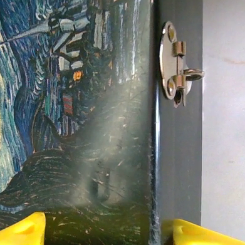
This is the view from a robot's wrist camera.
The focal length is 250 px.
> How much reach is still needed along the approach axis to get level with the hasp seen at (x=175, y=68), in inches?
0.6
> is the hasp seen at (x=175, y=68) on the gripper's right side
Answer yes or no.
Yes
